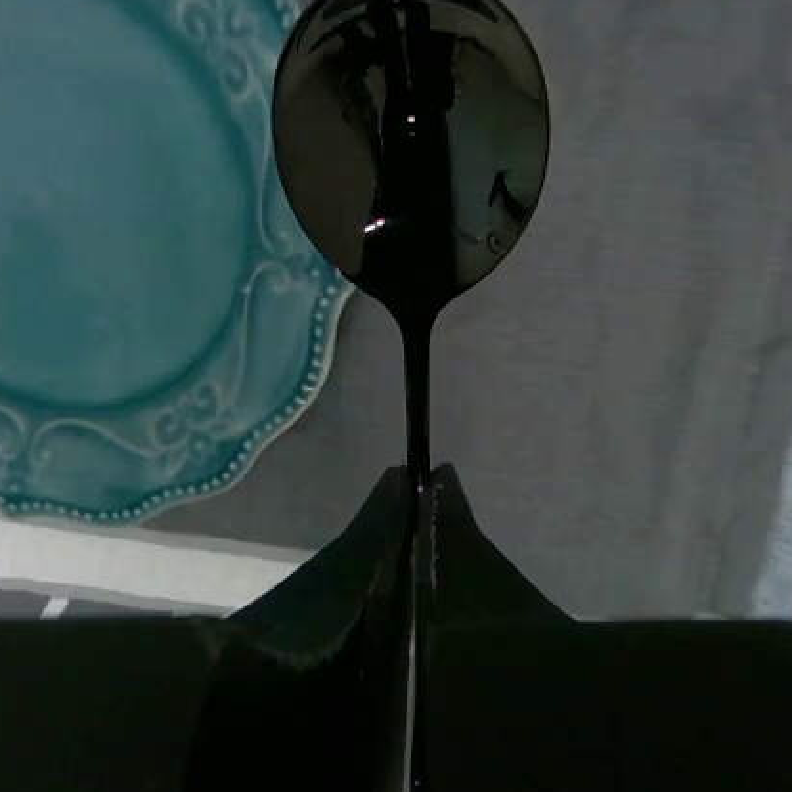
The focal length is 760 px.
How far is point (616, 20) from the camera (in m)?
0.207
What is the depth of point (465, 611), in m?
0.078
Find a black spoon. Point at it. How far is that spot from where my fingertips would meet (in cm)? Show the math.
Where the fingertips would meet: pixel (422, 478), depth ≈ 14.9 cm
Black spoon: pixel (410, 106), depth ≈ 10.7 cm
Forward = object depth - fingertip depth = 10.7 - 14.9 = -4.2 cm
Right of the fingertips ≈ 0.0 cm
Down from the fingertips ≈ -5.8 cm
Straight-line distance = √(forward² + right² + down²) = √((-4.2)² + 0.0² + (-5.8)²) = 7.2 cm
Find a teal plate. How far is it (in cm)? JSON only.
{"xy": [87, 303], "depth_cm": 24.6}
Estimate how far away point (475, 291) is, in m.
0.235
